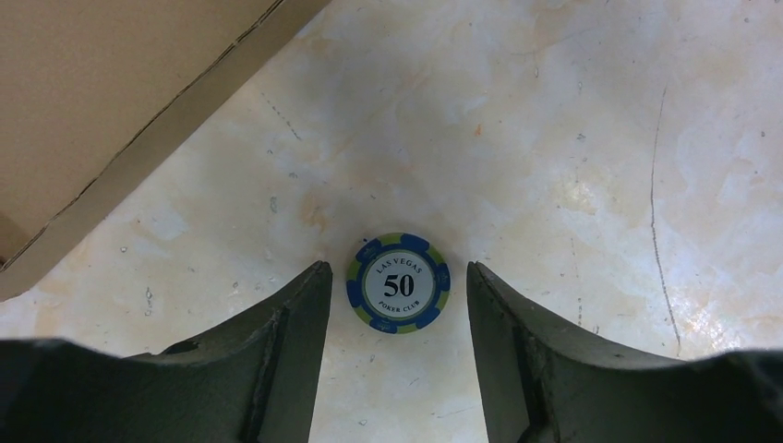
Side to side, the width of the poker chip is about 4.0cm.
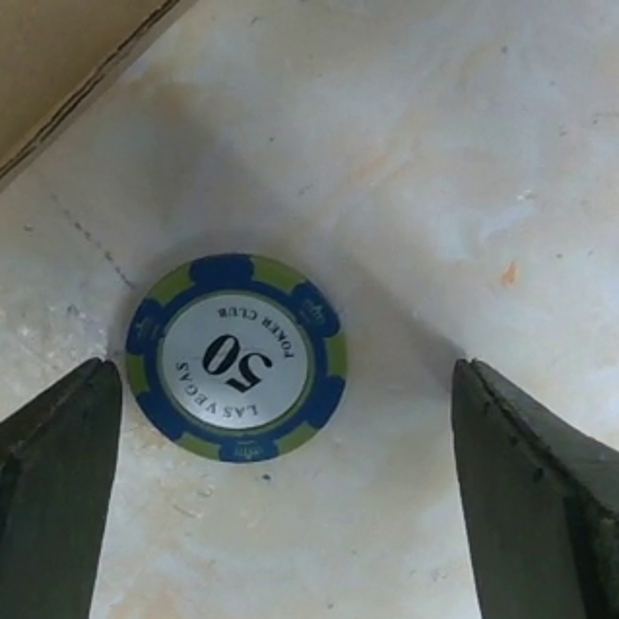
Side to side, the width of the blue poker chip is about 4.0cm.
